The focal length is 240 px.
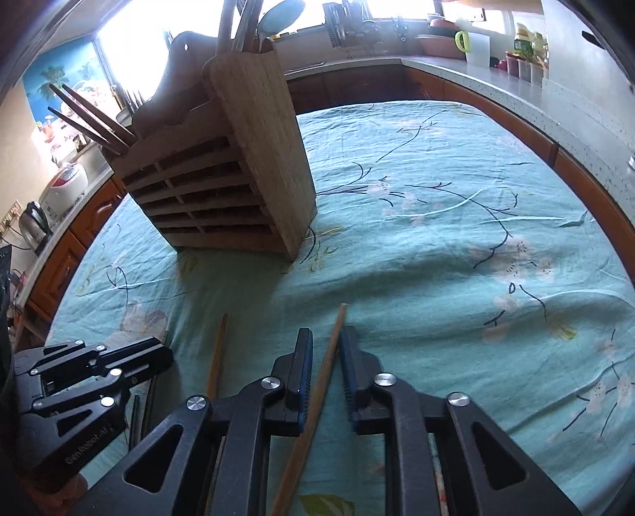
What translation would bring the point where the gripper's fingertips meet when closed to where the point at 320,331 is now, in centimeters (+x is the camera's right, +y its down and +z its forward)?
(-0.2, -0.4, 0.3)

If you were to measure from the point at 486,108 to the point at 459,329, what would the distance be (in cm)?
47.2

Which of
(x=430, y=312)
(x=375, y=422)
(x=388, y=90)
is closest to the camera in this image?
(x=375, y=422)

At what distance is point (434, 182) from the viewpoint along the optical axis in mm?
187

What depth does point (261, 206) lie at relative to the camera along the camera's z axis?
13.4 centimetres

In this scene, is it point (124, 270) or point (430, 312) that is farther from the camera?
point (124, 270)

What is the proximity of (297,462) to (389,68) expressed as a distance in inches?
47.50

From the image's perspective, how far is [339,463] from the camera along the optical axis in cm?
8.7

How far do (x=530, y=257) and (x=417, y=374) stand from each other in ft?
0.371

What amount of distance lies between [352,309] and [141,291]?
0.204 metres

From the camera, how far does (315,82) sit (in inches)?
33.11

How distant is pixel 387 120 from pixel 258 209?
0.284 metres

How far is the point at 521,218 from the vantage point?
0.142m

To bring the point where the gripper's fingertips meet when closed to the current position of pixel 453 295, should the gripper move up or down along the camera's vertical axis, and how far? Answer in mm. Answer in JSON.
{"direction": "up", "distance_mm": 23}

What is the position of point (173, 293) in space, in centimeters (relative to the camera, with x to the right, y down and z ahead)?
(-12.6, 1.8, 17.9)

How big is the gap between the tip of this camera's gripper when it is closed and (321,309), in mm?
18

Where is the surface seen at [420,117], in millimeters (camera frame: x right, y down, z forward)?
(147, -234, 295)

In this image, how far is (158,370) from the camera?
12.4 centimetres

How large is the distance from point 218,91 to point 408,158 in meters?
0.197

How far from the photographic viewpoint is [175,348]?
0.145m

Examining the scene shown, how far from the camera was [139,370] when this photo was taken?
0.358 feet

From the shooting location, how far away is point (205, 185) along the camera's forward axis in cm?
13.0

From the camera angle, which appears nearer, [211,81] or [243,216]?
[211,81]

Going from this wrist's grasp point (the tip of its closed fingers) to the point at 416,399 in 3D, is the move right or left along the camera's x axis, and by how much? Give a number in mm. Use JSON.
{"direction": "right", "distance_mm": 27}

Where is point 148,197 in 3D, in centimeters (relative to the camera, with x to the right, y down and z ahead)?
(-14.1, -6.1, 15.4)

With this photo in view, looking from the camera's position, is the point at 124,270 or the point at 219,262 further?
the point at 124,270

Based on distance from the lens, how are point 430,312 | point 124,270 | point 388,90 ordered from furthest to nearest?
point 388,90 → point 124,270 → point 430,312
